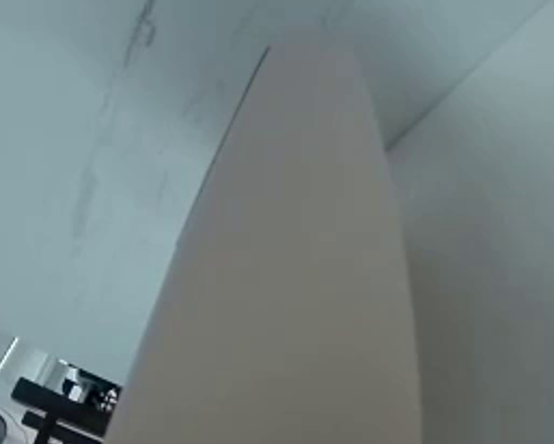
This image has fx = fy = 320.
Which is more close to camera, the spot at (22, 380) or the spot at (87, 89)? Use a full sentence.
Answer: Of the spot at (22, 380) and the spot at (87, 89), the one in front from the camera's view is the spot at (87, 89).
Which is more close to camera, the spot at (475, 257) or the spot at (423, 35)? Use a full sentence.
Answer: Of the spot at (475, 257) and the spot at (423, 35), the one in front from the camera's view is the spot at (475, 257).
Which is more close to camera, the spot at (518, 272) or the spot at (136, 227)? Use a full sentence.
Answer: Of the spot at (518, 272) and the spot at (136, 227), the one in front from the camera's view is the spot at (518, 272).
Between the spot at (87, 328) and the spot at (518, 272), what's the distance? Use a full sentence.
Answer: The distance from the spot at (87, 328) to the spot at (518, 272) is 817 millimeters.
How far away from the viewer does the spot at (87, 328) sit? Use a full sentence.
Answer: The distance from the camera to the spot at (87, 328) is 677 millimeters.
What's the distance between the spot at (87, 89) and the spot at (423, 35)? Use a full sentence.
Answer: The direct distance between the spot at (87, 89) and the spot at (423, 35) works out to 361 millimeters.
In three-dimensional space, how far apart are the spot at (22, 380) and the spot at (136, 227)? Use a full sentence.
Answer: The direct distance between the spot at (22, 380) and the spot at (136, 227) works out to 1929 millimeters.
